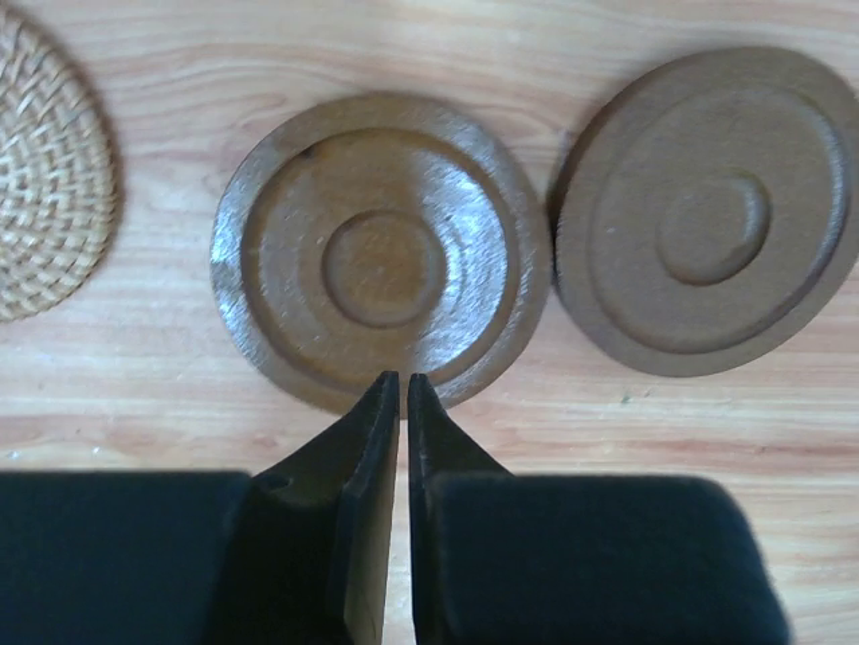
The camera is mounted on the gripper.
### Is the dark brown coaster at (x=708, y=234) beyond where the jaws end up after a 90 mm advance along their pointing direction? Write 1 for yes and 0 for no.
0

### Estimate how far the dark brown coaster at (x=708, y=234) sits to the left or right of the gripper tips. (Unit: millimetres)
101 mm right to line up with the dark brown coaster at (x=708, y=234).

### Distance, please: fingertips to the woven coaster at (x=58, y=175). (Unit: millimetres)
It measures 121 mm.

